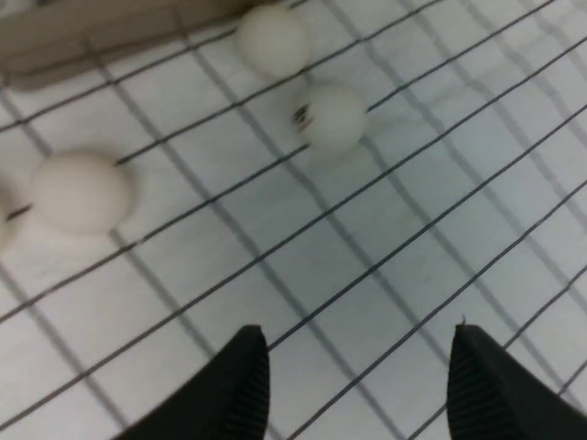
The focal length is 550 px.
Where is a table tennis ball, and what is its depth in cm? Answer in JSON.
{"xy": [82, 188], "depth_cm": 22.9}
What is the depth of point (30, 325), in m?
0.236
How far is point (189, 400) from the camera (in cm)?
8.5
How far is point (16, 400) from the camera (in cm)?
22.7
